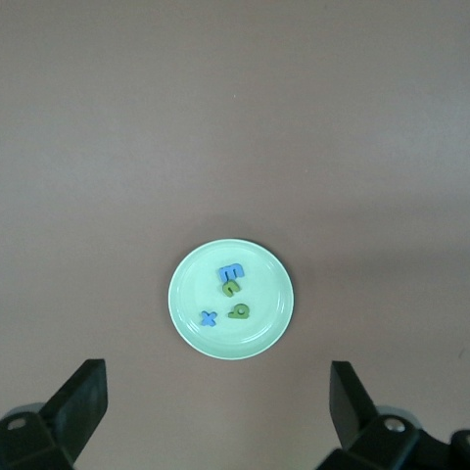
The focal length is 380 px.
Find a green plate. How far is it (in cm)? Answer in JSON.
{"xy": [226, 276], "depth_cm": 61.9}
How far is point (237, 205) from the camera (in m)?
0.610
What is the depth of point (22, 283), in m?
0.630
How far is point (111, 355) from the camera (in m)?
0.648
